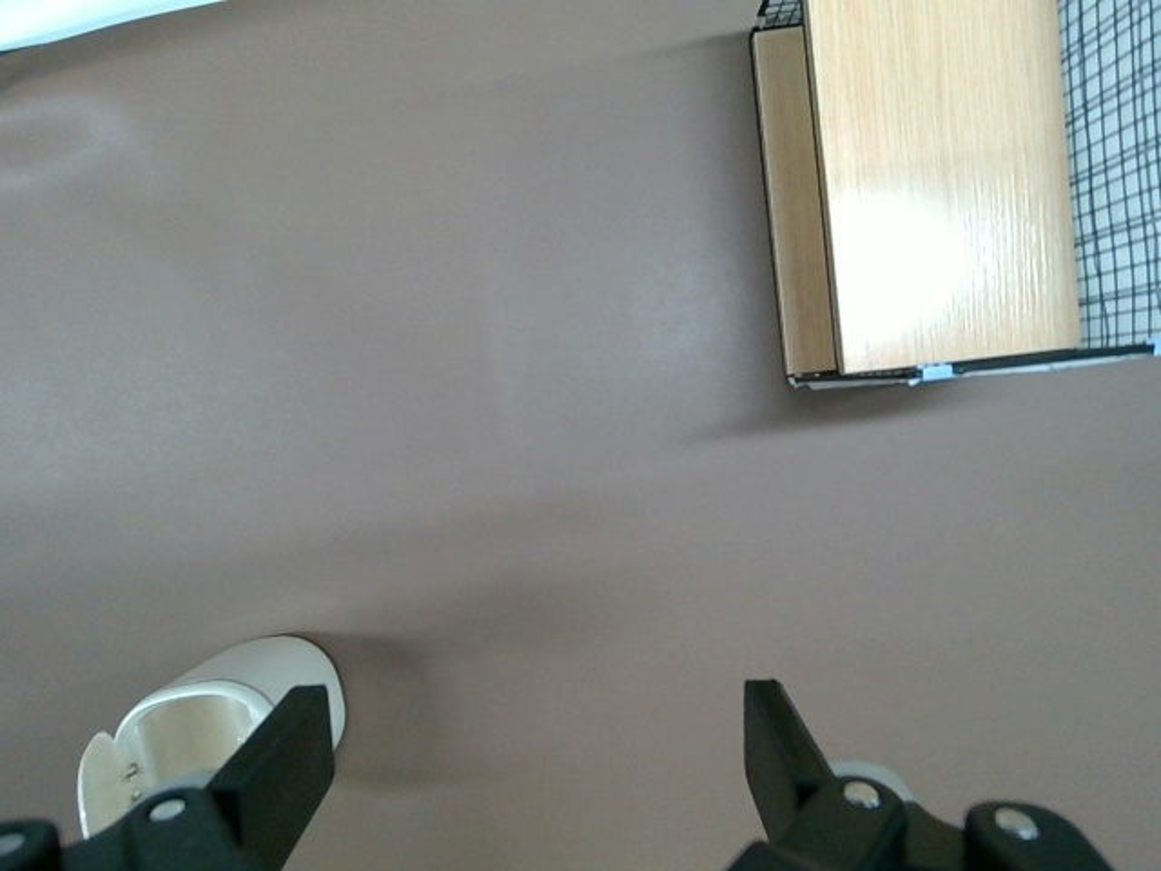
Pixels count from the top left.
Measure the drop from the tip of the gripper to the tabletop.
46.9 cm
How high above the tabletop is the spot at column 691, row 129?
0.0 cm
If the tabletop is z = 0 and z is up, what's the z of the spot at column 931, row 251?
15.3 cm
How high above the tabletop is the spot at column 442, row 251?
0.0 cm
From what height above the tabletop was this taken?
62.0 cm
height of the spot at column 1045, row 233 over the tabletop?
15.3 cm
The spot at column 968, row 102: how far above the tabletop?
15.2 cm
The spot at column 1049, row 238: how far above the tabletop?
15.3 cm
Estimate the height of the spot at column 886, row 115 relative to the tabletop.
15.2 cm
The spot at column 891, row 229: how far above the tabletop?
15.3 cm
